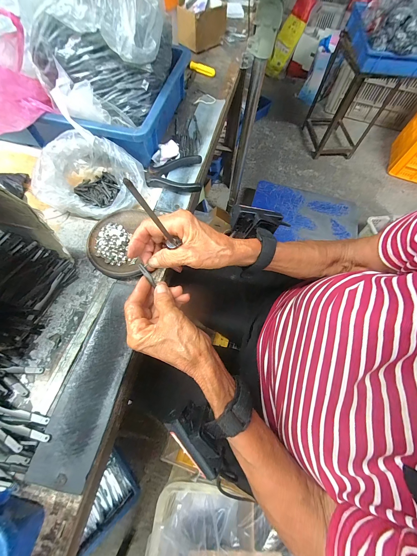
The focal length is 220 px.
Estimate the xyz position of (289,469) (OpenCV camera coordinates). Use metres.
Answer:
(0.079, 0.185, 0.216)

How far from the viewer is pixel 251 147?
1401mm

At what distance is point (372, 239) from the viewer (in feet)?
0.918

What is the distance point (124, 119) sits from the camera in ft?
1.249

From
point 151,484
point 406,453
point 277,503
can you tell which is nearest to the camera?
point 406,453

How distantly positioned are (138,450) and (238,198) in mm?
1203

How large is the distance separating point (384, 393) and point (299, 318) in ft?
0.380

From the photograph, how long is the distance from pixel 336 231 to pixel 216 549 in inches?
44.24

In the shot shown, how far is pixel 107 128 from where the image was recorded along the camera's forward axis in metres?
0.344

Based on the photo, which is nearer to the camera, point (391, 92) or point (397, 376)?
point (397, 376)

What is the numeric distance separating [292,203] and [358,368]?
1008 millimetres

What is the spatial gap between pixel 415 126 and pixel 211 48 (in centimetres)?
128.6

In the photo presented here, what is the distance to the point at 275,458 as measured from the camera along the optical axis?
0.215m

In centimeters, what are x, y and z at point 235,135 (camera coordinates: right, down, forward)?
(12.3, -64.9, 102.0)

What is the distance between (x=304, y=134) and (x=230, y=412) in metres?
1.743

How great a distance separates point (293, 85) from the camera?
71.88 inches

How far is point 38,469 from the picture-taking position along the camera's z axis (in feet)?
0.720

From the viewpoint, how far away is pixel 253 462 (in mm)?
208

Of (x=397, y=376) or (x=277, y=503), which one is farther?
(x=277, y=503)

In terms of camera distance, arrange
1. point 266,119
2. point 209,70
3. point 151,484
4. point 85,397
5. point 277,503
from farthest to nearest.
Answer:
point 266,119, point 151,484, point 209,70, point 85,397, point 277,503

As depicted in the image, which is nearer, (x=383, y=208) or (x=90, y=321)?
(x=90, y=321)

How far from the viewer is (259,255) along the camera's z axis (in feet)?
0.920

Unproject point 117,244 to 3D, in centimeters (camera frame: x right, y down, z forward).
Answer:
(-13.4, -4.9, 33.1)
